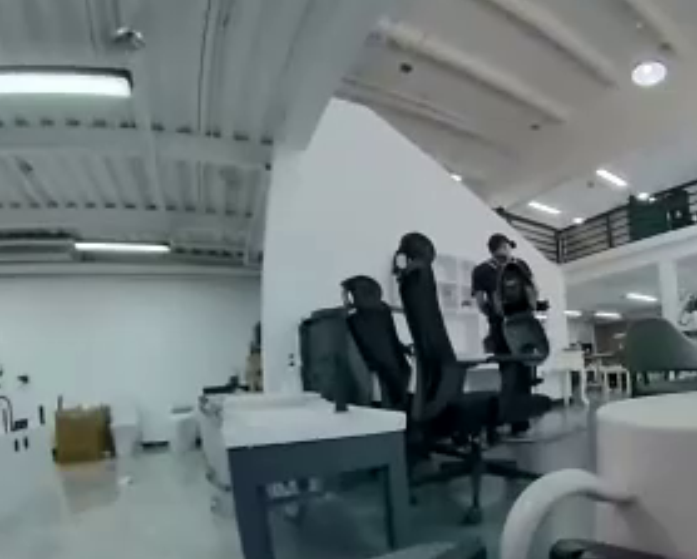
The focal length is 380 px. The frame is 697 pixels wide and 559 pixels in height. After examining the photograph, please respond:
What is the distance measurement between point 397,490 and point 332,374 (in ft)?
5.201

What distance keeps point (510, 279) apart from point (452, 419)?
58.68 inches

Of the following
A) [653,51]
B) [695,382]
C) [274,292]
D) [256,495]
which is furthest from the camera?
[653,51]

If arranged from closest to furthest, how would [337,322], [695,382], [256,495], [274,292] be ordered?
[256,495] < [695,382] < [337,322] < [274,292]

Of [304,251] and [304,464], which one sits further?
[304,251]

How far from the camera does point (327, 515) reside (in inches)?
45.72

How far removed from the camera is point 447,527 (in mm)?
1134

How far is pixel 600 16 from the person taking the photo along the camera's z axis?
4323 mm

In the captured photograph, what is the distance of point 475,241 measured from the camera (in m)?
4.345

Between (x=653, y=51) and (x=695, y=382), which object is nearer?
(x=695, y=382)

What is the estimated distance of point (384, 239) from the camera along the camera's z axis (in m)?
3.719

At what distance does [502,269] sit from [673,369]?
57.20 inches

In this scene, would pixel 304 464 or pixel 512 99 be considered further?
pixel 512 99

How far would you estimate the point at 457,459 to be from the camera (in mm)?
1549

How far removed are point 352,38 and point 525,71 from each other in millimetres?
5282

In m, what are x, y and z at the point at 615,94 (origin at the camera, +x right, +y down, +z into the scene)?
(4.351, -3.639, 5.475)

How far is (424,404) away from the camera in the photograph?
1381mm

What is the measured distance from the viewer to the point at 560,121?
259.83 inches

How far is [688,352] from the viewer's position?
3.646ft

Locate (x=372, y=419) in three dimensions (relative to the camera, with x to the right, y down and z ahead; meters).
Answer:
(0.043, 0.335, 0.899)

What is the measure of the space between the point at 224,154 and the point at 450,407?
114.10 inches

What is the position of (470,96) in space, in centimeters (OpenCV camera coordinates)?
(194.0, -339.3, 654.5)

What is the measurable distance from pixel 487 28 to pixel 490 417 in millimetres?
6014
